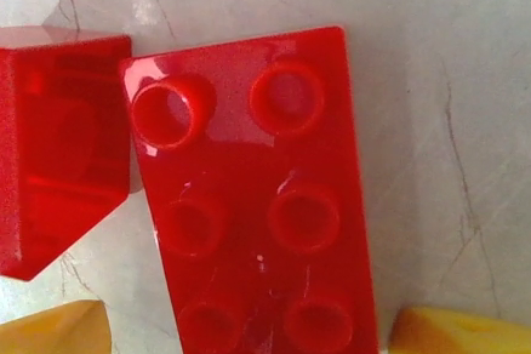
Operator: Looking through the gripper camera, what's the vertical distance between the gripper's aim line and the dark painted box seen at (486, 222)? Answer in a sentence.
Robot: There isn't a dark painted box in this view.
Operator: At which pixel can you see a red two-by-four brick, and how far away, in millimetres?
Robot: (257, 217), 68 mm
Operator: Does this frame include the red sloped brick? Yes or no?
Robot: yes
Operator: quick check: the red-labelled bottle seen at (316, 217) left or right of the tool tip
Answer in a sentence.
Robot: I can't tell, because I don't see any red-labelled bottle.
